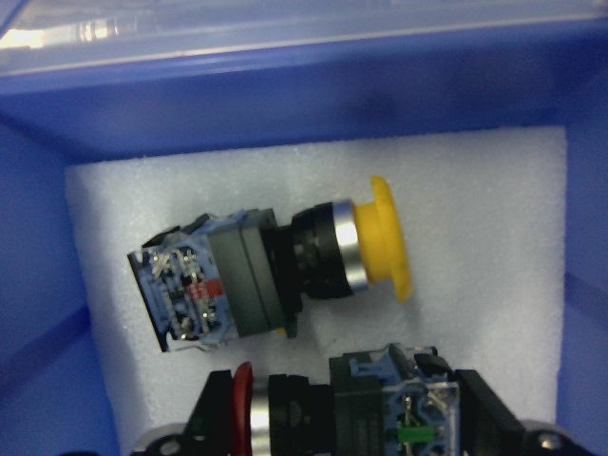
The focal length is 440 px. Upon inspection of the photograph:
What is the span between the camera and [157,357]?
16.3cm

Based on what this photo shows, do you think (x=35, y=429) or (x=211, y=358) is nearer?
(x=35, y=429)

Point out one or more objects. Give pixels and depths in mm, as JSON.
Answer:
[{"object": "yellow button", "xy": [271, 275], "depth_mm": 125}, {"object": "red button", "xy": [361, 404], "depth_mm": 125}, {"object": "white foam", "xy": [475, 218], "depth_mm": 154}]

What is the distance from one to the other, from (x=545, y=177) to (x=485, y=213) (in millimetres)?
23

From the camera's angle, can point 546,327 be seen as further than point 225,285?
Yes

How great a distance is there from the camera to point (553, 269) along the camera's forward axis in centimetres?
15.5

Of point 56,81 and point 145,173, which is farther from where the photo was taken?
point 145,173

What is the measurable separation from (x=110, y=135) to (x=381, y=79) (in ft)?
0.28

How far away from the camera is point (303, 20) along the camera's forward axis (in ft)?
0.36

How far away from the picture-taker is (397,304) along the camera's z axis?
0.521 ft

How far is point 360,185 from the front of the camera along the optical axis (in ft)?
0.51

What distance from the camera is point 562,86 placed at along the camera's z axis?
0.428 ft

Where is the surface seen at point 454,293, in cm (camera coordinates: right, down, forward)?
(5.3, 2.3, 15.7)

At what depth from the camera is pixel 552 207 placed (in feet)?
0.50

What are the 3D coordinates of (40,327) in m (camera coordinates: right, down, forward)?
(-0.085, 0.031, 0.140)

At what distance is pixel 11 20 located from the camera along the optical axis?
11.7cm

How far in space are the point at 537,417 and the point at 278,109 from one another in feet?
0.48

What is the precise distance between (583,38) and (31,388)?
0.597 ft
